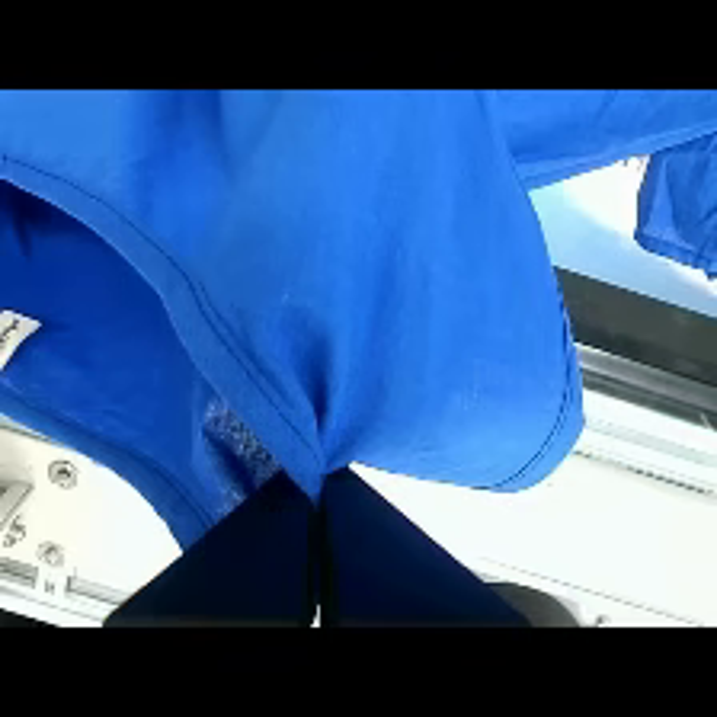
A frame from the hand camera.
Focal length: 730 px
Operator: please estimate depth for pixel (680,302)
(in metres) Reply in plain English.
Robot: In camera coordinates, pixel (680,302) has a depth of 0.364m.
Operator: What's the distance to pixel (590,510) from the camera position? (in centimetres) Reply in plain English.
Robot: The distance from the camera to pixel (590,510) is 42.8cm.
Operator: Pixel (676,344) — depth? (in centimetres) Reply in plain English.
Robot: Along the camera's viewing axis, pixel (676,344) is 37.4cm out.
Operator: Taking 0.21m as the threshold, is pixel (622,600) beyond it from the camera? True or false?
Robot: True.
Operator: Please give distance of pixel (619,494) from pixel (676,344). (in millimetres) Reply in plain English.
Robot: Measured in 3D, the distance from pixel (619,494) to pixel (676,344) is 95mm.
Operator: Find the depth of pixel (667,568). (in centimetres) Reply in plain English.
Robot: Measured from the camera, pixel (667,568) is 43.6cm away.
